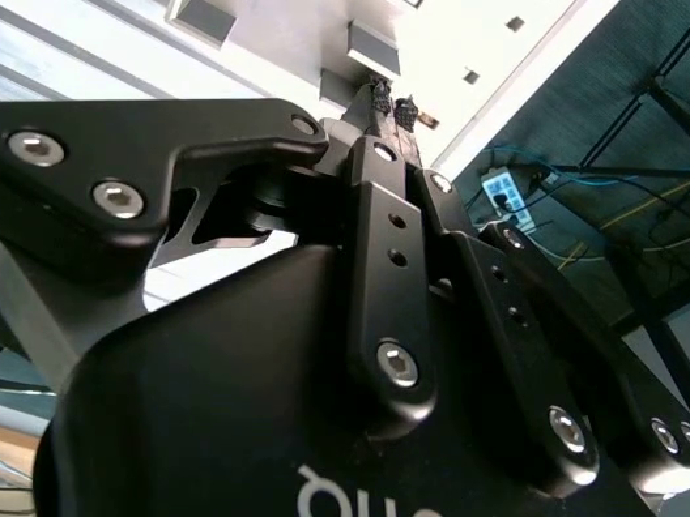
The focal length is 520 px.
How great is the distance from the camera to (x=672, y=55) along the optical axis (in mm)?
1201

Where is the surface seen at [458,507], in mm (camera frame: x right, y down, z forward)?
(15, 32, 68)

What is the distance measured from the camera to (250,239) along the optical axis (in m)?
0.13

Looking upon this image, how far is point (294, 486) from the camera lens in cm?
5.9

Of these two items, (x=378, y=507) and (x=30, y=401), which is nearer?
(x=378, y=507)

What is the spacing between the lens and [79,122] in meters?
0.08

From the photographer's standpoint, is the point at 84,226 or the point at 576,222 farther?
the point at 576,222

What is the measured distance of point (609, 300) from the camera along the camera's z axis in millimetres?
1723

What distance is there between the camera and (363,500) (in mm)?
62

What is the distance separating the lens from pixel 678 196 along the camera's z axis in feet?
4.74

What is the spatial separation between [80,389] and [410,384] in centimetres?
4.1

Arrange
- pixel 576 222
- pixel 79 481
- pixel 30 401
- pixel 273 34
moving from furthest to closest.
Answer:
pixel 30 401 → pixel 576 222 → pixel 273 34 → pixel 79 481

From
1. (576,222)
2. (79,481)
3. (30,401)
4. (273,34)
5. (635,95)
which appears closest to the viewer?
(79,481)

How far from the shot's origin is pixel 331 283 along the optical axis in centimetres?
8.9

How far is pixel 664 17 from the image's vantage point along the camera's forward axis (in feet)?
3.74

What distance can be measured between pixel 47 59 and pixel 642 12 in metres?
1.24

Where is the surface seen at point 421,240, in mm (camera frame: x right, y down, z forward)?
(15, -4, 102)

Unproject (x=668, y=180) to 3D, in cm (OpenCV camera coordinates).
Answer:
(87.9, -21.2, 141.2)

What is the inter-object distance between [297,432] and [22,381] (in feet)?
7.60

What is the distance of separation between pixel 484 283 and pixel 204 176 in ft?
0.19

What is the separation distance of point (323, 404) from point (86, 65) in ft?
1.14

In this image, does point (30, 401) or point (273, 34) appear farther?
point (30, 401)

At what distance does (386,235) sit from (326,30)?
0.25 meters
